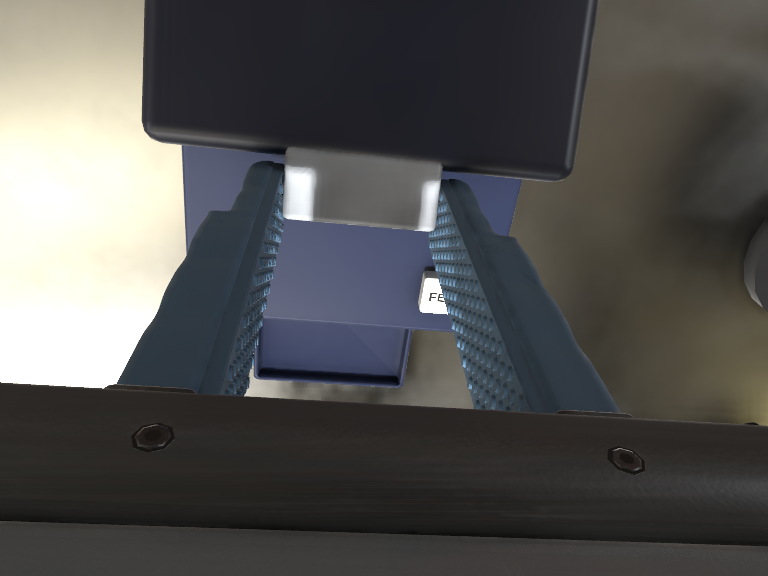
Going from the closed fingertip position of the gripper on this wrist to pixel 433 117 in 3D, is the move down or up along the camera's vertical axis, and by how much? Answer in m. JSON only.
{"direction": "up", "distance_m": 0.025}

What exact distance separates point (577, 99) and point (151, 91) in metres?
0.132

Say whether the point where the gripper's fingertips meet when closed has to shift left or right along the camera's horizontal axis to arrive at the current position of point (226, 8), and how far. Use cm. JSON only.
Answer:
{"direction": "left", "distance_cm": 3.8}

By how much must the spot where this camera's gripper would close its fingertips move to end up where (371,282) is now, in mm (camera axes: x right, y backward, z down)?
(3, -65, 26)

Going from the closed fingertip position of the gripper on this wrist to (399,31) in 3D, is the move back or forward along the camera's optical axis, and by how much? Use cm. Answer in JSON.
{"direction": "back", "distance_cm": 2.3}

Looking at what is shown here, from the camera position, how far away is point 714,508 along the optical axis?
71mm

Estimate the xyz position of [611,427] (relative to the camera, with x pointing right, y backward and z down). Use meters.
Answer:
(0.031, -0.082, 0.019)

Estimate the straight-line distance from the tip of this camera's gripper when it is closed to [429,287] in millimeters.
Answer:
70

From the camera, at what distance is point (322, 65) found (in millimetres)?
183

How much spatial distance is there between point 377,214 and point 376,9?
0.202ft

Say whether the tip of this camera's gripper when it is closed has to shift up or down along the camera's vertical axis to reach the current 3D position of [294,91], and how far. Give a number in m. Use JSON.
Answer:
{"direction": "up", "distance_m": 0.031}

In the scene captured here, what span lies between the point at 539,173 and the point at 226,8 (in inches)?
4.29

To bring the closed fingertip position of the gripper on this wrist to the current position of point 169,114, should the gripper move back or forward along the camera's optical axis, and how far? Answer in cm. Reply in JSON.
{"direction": "back", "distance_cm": 2.4}

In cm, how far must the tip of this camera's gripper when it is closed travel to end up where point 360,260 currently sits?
6.1

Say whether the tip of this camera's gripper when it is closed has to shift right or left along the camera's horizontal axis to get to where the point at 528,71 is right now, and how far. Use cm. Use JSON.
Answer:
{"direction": "right", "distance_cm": 5.4}

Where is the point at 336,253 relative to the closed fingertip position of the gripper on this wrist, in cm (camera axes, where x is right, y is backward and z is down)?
(-1.2, -5.6, 1.4)

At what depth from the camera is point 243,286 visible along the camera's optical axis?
0.411 ft

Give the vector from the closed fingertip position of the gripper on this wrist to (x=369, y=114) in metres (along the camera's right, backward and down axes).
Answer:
(0.004, 0.019, -0.025)

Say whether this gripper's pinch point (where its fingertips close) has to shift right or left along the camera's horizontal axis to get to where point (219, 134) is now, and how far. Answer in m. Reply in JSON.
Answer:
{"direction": "left", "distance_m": 0.042}

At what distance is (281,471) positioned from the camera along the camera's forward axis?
6.8 cm
